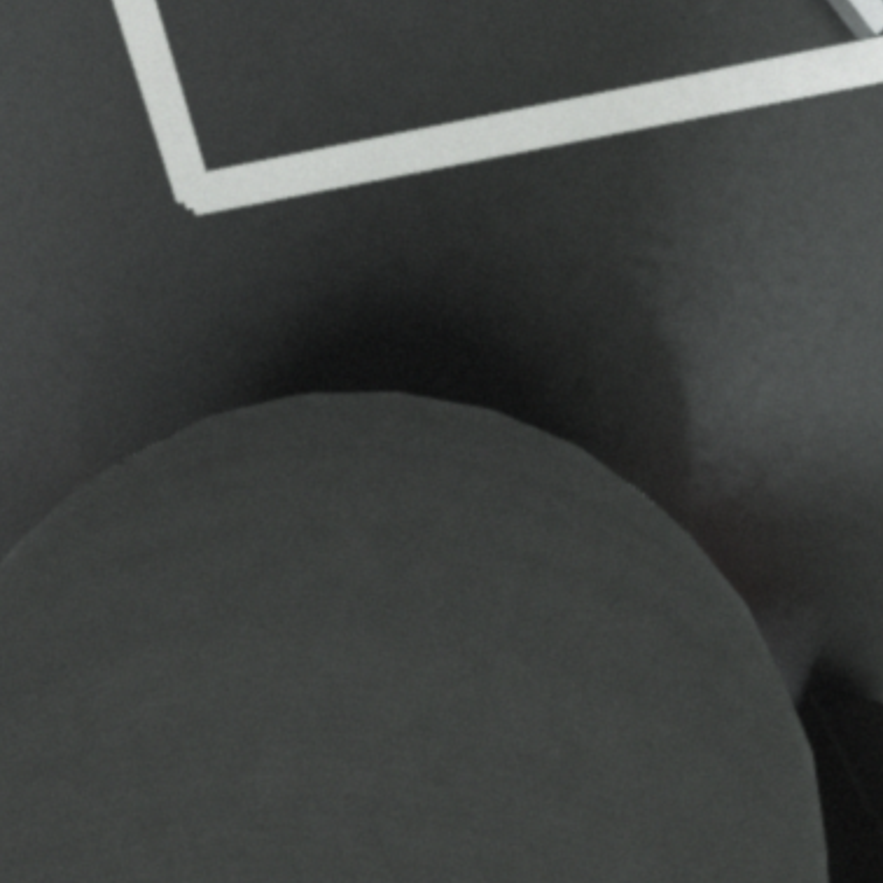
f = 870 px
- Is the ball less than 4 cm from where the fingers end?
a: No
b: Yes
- a
